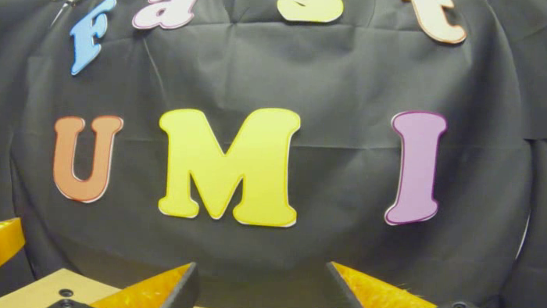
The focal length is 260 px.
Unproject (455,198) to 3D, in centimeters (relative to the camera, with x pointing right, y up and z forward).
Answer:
(47.7, -12.7, 51.6)

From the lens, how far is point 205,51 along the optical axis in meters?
0.617

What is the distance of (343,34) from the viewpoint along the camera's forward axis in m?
0.606

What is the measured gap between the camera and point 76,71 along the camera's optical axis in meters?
0.641

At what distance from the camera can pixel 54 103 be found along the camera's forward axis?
0.610 m

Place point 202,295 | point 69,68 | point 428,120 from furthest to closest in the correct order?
point 69,68 → point 202,295 → point 428,120

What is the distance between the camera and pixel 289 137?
0.565m

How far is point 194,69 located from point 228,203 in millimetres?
402

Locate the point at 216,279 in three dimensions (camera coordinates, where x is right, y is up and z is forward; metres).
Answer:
(-0.143, -0.367, 0.560)

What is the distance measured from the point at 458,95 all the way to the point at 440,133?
0.158 metres

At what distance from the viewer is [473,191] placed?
0.503 m

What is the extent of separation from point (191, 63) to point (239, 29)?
0.178 m

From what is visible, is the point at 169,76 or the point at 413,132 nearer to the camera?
the point at 413,132

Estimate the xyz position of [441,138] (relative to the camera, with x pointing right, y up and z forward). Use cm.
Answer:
(41.4, 4.4, 51.7)

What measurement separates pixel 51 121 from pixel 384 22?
1136 mm

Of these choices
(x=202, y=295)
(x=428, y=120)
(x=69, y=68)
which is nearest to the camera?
(x=428, y=120)

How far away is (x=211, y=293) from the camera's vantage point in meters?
0.570

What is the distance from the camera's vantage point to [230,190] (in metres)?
0.564

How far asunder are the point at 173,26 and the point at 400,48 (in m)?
0.676

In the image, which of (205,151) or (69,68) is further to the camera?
(69,68)

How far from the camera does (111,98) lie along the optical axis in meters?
0.616

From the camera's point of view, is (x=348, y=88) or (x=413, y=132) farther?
(x=348, y=88)

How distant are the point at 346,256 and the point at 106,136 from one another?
0.733 metres
